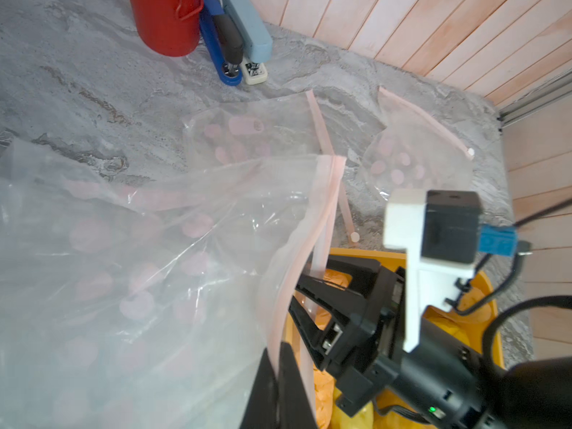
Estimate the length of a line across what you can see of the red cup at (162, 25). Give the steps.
Actual size ≈ 8.2 cm
Edges: (136, 25), (198, 25)
Apparent size = 198 - 136 = 62 px
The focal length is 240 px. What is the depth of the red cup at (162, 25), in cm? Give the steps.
Distance = focal length × actual size / apparent size = 240 × 8.2 / 62 = 31.7 cm
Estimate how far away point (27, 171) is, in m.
0.289
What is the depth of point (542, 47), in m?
0.463
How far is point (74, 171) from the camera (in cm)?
30.3
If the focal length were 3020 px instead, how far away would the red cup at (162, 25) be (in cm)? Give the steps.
Distance = focal length × actual size / apparent size = 3020 × 8.2 / 62 = 399.4 cm
